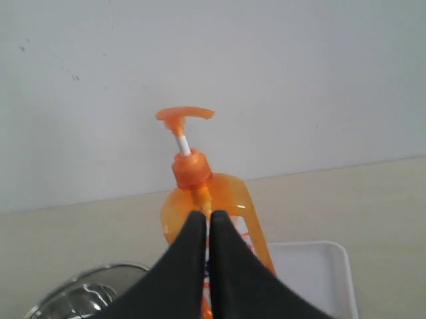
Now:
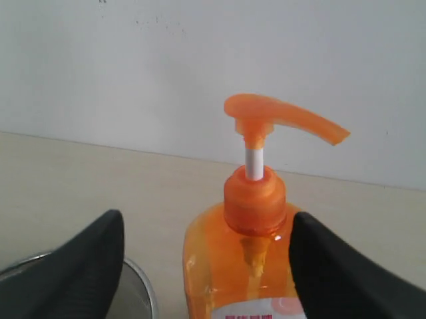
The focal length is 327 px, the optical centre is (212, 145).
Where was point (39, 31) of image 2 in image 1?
[27, 114]
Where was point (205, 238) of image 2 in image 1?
[169, 203]
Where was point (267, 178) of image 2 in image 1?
[193, 153]
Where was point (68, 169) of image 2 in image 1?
[72, 223]
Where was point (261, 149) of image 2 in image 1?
[183, 136]
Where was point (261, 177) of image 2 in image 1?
[189, 153]
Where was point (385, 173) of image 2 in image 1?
[328, 157]
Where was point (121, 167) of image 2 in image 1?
[117, 210]
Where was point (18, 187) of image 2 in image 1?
[32, 247]
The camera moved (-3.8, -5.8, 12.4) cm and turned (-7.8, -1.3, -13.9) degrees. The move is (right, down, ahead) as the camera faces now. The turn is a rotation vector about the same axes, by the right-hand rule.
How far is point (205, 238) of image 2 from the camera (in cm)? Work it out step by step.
Same point in image 1: (169, 203)
Lens distortion: small
Without the rotation = (169, 203) rotated by (7.8, 1.3, 13.9) degrees = (170, 147)
Parallax in y = 147 - 238 = -91 px
Pixels from centre = 147 - 145 = 2 px
Depth = (focal length × move down - pixels from centre × move ahead) / parallax = (327 × (-5.8) - 2 × 12.4) / (-91) = (-1896.6 - 24.8) / (-91) = -1921.4 / (-91) = 21.1 cm
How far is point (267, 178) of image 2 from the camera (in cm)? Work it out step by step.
Same point in image 1: (193, 153)
Lens distortion: small
Without the rotation = (193, 153) rotated by (7.8, 1.3, 13.9) degrees = (204, 105)
Parallax in y = 105 - 178 = -73 px
Pixels from centre = 105 - 145 = -40 px
Depth = (focal length × move down - pixels from centre × move ahead) / parallax = (327 × (-5.8) - (-40) × 12.4) / (-73) = (-1896.6 - (-496)) / (-73) = -1400.6 / (-73) = 19.2 cm
